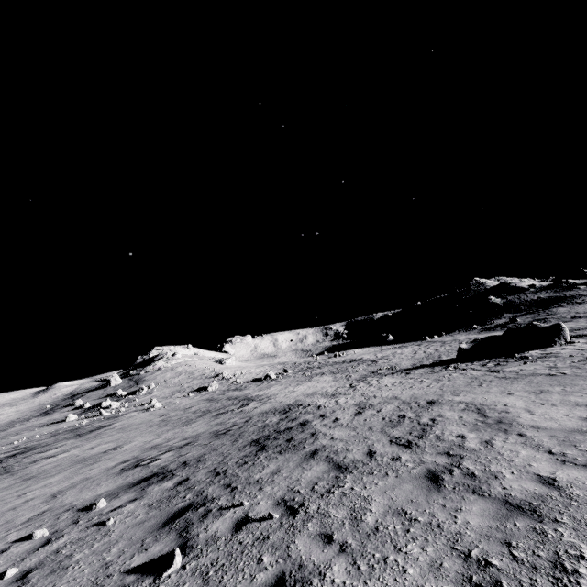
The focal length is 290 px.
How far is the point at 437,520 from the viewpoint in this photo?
481cm

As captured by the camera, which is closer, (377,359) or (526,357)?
(526,357)

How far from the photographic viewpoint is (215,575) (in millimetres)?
4527

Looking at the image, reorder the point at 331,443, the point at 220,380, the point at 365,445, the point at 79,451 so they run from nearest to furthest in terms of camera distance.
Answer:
1. the point at 365,445
2. the point at 331,443
3. the point at 79,451
4. the point at 220,380

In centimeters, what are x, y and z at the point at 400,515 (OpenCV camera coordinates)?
(187, 389, 513)

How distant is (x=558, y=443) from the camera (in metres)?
6.76

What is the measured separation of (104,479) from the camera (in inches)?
435

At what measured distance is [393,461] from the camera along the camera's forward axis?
24.7 ft

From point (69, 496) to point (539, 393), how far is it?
56.6 ft

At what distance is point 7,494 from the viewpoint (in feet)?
37.2

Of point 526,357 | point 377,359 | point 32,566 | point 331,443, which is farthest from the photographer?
point 377,359

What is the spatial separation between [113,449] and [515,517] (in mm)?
18703

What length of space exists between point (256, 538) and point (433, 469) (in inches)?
163

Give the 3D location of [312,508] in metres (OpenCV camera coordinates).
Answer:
(0.38, 4.39, 5.98)

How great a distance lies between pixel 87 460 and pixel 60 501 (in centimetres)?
628

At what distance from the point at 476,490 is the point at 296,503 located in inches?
140

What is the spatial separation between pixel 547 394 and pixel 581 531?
8.98m

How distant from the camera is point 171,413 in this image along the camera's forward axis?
29984 mm

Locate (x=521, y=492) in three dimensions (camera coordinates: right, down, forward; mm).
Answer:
(3995, 3481, 5145)

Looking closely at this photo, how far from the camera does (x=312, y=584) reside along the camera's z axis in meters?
3.95

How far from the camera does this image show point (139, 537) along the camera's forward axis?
6180 millimetres

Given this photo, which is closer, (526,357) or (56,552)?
(56,552)

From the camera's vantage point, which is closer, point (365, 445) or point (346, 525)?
point (346, 525)
